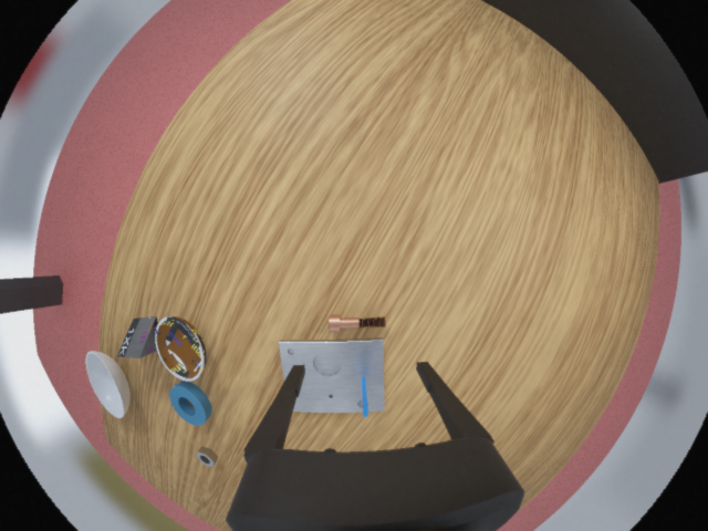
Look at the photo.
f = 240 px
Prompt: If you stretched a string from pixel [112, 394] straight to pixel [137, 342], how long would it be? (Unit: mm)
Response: 233 millimeters

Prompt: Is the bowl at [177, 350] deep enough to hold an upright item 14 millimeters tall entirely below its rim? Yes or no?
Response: yes

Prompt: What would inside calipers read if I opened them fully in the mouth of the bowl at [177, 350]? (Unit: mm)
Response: 81 millimeters

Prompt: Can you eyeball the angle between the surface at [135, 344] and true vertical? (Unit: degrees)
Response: 41 deg

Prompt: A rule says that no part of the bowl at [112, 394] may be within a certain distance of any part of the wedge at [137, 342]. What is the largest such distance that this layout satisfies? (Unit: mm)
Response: 71 millimeters

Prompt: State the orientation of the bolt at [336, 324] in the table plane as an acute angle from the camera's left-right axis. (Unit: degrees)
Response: 2 deg

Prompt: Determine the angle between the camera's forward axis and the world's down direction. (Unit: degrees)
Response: 1 deg

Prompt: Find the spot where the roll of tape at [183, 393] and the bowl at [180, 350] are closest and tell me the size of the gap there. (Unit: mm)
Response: 17 millimeters

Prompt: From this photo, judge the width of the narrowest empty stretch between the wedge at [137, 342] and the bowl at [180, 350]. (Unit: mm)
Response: 11 millimeters

